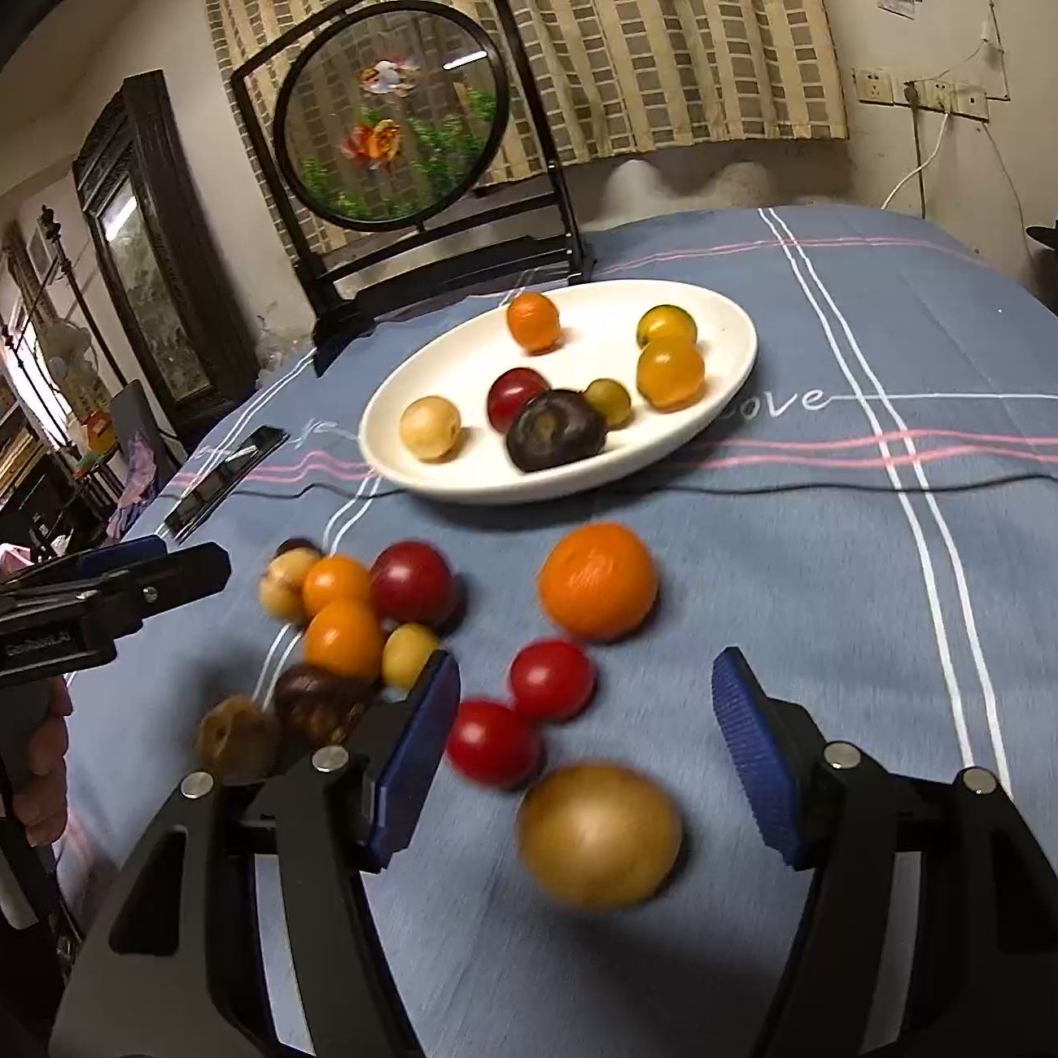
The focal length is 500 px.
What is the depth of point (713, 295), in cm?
31.1
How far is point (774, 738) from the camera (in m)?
0.08
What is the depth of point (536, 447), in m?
0.22
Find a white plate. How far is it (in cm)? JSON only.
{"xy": [457, 365], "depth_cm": 37.1}
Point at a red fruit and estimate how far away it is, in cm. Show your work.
Location: (553, 677)
Edge pixels: (509, 680), (595, 680)
Apparent size = 595 - 509 = 86 px
Physical size: about 2.9 cm
Distance from the camera = focal length * physical size / apparent size = 500 * 2.9 / 86 = 16.9 cm
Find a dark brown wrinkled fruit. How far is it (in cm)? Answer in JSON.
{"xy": [557, 427], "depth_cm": 21.9}
